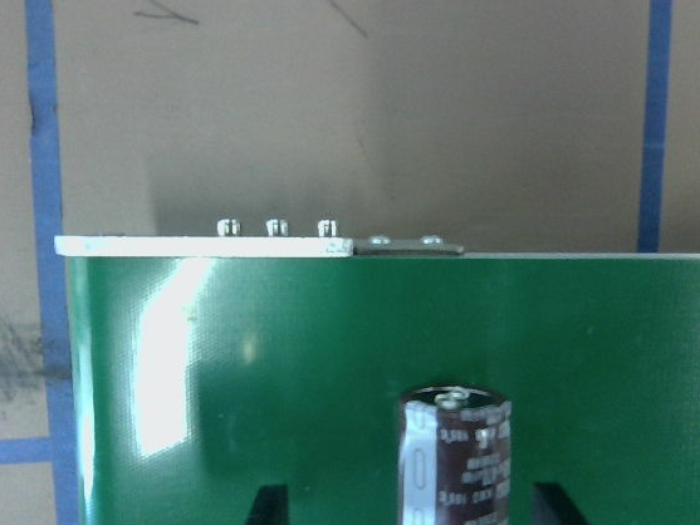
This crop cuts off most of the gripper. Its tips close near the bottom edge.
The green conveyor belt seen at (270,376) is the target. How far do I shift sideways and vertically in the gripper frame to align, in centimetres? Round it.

It's 4 centimetres left and 4 centimetres up.

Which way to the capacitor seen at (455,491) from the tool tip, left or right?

Right.

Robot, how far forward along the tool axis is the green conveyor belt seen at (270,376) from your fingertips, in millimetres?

About 10 millimetres along the axis.

